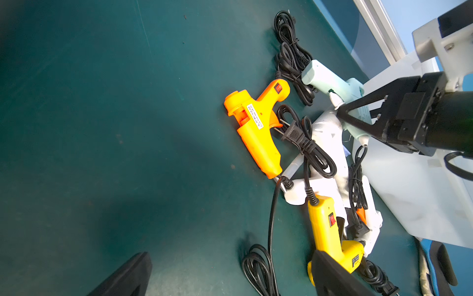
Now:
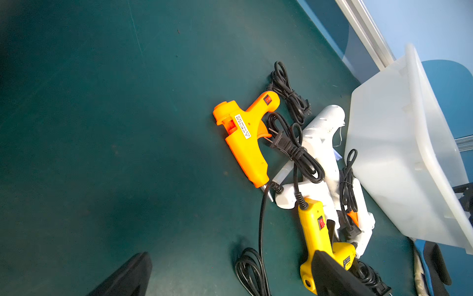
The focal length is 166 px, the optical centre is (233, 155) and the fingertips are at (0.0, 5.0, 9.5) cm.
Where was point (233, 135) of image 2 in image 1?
[246, 126]
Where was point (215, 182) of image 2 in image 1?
[223, 175]
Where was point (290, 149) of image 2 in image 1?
[302, 141]
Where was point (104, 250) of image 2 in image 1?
[107, 245]
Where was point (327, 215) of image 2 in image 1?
[336, 213]
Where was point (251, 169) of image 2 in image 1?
[264, 159]
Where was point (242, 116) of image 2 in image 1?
[254, 106]
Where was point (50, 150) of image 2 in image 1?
[50, 137]
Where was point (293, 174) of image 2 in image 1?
[303, 168]
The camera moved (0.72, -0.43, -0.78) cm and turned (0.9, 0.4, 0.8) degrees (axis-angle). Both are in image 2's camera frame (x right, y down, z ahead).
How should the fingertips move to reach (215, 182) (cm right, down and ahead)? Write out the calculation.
Same point in image 1: (223, 175)
Lens distortion: small
Corrected for the turn = (223, 175) rotated by (-0.9, -0.4, -0.8) degrees = (222, 178)
Shift in x = 222 - 215 = 7 px, too small to triangulate
Depth by eye ≈ 17.6 cm
Right of the camera ≈ -1.9 cm
Down from the camera ≈ 2.6 cm
Offset = (right, down, depth) - fingertips = (-1.9, 2.6, 17.6) - (0.0, 5.0, 9.5) = (-1.9, -2.4, 8.1) cm
Would the fingertips close on that exact spot? no
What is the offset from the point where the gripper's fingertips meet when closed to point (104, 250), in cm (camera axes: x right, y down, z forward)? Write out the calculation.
Same point in image 1: (107, 245)
Lens distortion: small
Corrected for the turn = (107, 245) rotated by (-0.9, -0.4, -0.8) degrees = (105, 251)
Shift in x = 105 - 104 = 1 px, too small to triangulate
Depth by eye ≈ 11.9 cm
Right of the camera ≈ -9.3 cm
Down from the camera ≈ 6.4 cm
Offset = (right, down, depth) - fingertips = (-9.3, 6.4, 11.9) - (0.0, 5.0, 9.5) = (-9.3, 1.4, 2.4) cm
Would the fingertips close on that exact spot? no
